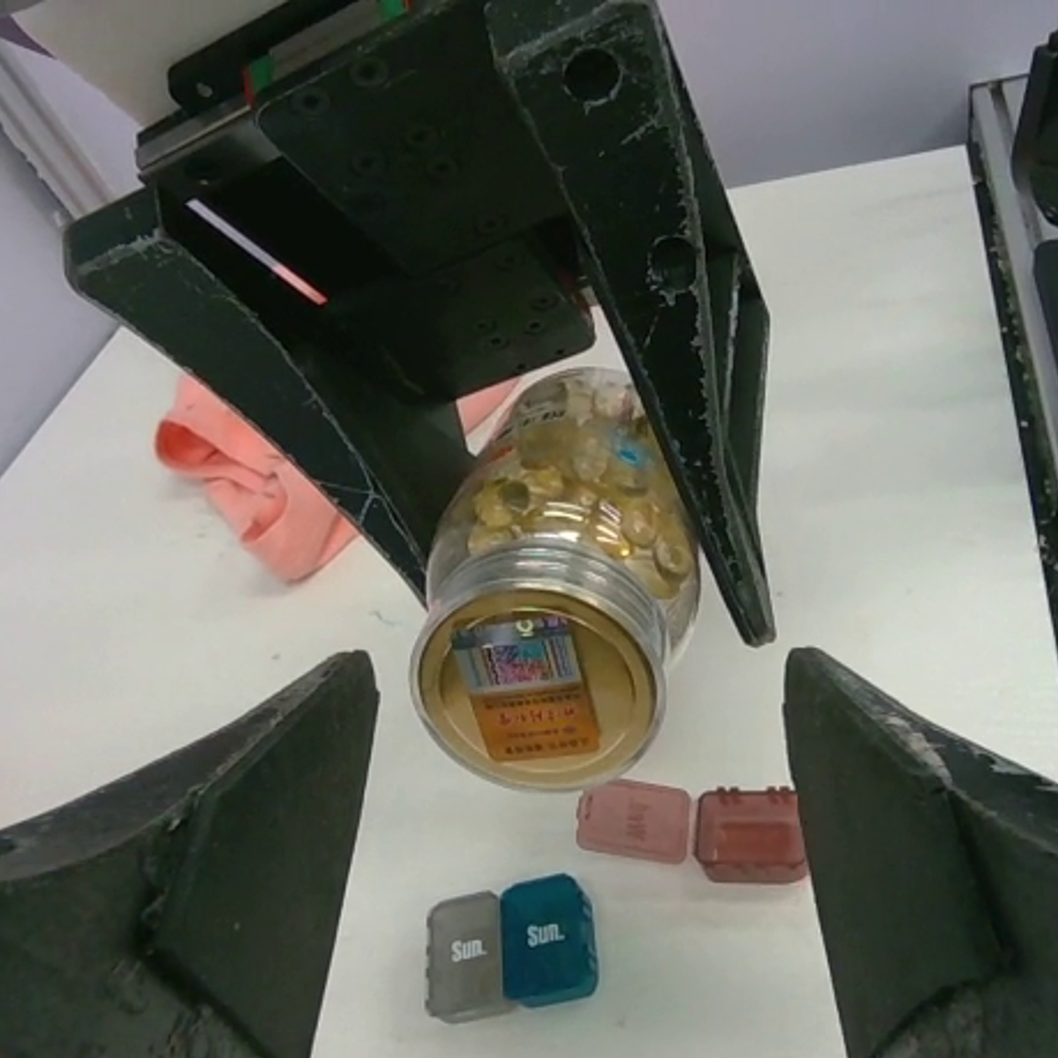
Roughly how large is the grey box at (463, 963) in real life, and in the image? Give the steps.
Actual size ≈ 3.9 cm
Edges: (457, 900), (470, 1019)
Size in the image = √((470 − 457)² + (1019 − 900)²) = 120 px
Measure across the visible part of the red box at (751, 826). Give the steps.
Actual size ≈ 3.0 cm
Edges: (751, 791), (751, 881)
Size in the image = 881 − 791 = 90 px
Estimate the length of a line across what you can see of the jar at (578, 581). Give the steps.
Actual size ≈ 4.7 cm
Edges: (435, 550), (696, 608)
Size in the image = √((696 − 435)² + (608 − 550)²) = 267 px
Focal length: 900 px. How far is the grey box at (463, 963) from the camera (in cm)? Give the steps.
Depth = focal length × actual size / size in the image = 900 × 3.9 / 120 = 29.2 cm
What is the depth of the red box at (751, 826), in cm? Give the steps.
Depth = focal length × actual size / size in the image = 900 × 3.0 / 90 = 30.0 cm
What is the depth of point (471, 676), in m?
0.134
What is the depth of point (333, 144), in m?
0.139
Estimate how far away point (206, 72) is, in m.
0.138
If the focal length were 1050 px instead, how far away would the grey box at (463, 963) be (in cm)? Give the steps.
Depth = focal length × actual size / size in the image = 1050 × 3.9 / 120 = 34.1 cm
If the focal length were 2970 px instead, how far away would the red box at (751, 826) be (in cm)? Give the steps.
Depth = focal length × actual size / size in the image = 2970 × 3.0 / 90 = 99.0 cm
